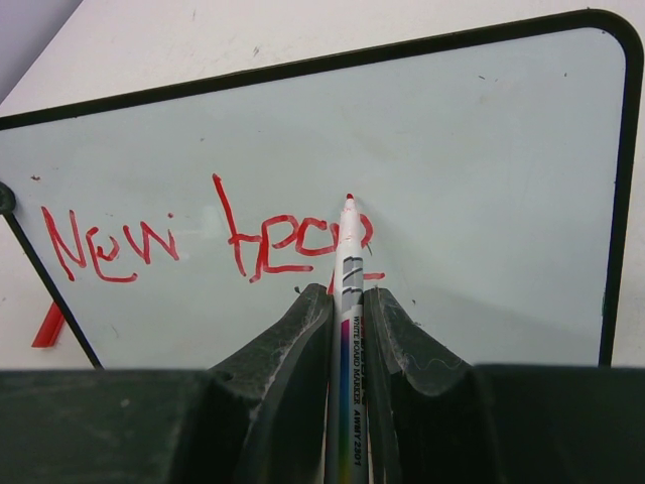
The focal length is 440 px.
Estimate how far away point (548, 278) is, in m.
0.204
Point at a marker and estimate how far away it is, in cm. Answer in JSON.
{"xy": [346, 458], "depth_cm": 10.0}
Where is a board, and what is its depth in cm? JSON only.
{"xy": [179, 182], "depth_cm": 20.3}
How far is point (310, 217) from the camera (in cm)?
20.4
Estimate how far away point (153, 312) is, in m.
0.243
